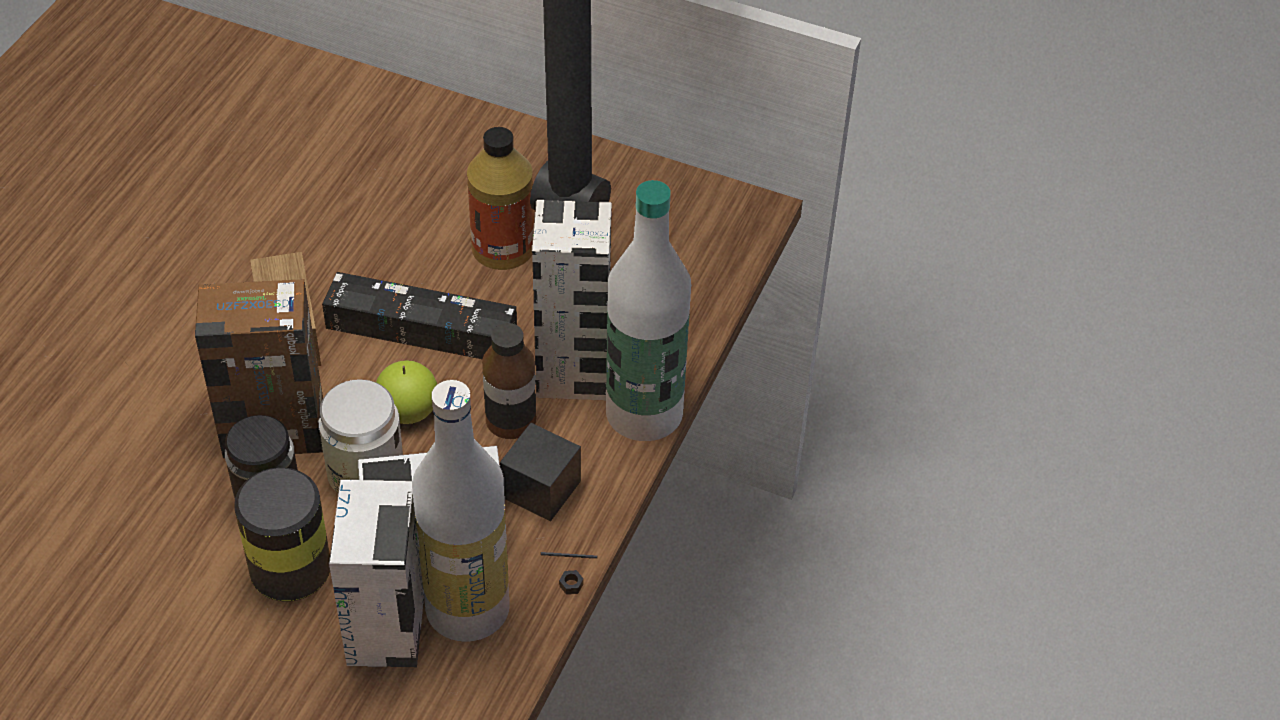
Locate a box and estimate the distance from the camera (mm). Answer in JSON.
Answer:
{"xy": [571, 298], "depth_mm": 1797}

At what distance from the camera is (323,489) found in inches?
72.13

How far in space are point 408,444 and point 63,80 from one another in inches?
26.40

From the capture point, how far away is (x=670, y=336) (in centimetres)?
177.0

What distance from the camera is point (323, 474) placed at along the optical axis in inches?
72.58

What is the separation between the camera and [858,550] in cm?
261.4

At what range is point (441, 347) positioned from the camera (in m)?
1.94

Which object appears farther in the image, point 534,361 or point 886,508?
point 886,508

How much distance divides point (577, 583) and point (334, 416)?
26.8 cm

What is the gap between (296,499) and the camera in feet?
5.54

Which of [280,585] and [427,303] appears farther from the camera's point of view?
[427,303]

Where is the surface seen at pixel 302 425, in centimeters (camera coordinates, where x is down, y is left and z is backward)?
(6.2, 31.8, -182.5)

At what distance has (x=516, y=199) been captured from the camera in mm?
1950

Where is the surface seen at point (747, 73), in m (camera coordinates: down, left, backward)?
(-0.317, -0.119, -2.138)

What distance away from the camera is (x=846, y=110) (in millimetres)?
2119

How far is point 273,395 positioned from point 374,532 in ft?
0.80

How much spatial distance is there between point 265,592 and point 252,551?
0.06 meters

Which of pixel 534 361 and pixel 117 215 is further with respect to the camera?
pixel 117 215
